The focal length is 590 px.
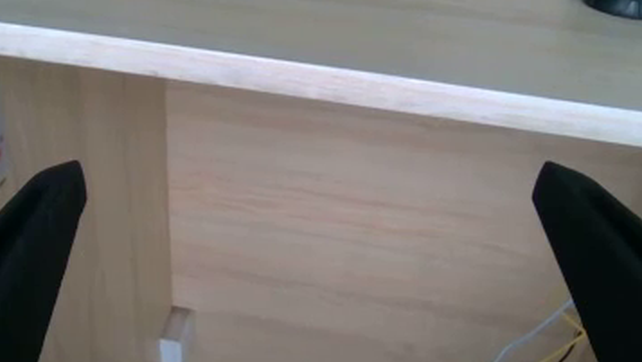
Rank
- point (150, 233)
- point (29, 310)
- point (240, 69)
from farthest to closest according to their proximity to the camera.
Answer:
point (150, 233)
point (240, 69)
point (29, 310)

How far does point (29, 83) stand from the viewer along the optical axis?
0.440 metres

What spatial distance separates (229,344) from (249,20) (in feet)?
2.888

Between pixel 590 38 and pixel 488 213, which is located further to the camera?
pixel 488 213

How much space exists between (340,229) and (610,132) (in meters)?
0.638

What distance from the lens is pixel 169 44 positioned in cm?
28.9

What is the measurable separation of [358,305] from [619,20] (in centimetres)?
69.7

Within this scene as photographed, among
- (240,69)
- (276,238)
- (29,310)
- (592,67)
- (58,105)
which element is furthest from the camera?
(276,238)

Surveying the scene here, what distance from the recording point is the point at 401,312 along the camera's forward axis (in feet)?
3.297

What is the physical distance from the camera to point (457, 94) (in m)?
0.290

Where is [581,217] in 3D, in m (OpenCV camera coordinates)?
(0.050, 0.007, 0.117)

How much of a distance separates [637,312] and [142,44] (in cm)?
25.3

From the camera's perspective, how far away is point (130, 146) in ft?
2.243

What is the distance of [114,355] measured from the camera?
737 millimetres

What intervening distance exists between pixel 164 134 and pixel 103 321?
0.910 ft

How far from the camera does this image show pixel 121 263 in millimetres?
717

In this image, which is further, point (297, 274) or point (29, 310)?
point (297, 274)

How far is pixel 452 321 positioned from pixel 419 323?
54mm

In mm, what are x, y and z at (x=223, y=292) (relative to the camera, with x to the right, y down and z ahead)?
(-175, 198, 1014)

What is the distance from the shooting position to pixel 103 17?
1.017 ft

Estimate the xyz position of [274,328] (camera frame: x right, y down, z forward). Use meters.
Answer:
(-0.089, 0.271, 1.057)

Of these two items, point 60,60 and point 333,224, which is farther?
point 333,224

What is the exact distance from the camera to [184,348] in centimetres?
104.6
